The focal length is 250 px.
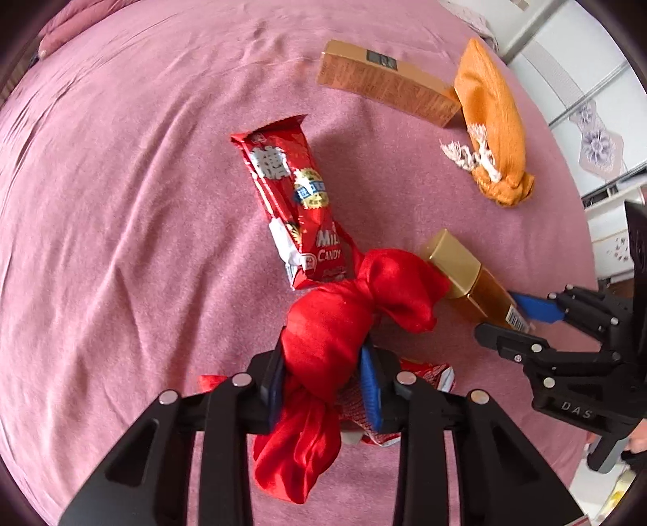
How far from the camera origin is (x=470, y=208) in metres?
0.177

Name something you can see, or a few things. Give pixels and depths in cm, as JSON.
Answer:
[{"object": "pink bedspread", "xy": [121, 202], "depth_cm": 12.8}, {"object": "knotted red cloth", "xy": [339, 323], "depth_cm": 9.9}]

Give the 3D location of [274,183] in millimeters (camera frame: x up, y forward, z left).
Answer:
(47, 123, 26)

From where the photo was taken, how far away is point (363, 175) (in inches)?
6.38

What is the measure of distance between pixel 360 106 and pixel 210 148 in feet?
0.414

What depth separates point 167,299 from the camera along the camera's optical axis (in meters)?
0.125

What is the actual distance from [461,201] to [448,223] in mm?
28

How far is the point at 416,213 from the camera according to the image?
0.166 meters

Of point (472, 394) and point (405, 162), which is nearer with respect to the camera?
point (472, 394)

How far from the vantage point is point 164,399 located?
2.45 inches

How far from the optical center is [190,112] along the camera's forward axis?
151 mm

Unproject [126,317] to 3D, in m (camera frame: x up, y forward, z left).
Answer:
(-0.028, 0.117, 0.123)

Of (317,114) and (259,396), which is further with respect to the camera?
(317,114)

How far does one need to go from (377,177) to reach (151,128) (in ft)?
0.619

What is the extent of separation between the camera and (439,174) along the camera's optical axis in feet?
0.580

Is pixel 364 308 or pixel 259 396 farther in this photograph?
pixel 364 308

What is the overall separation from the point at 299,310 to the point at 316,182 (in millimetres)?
69

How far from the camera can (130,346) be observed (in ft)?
0.373
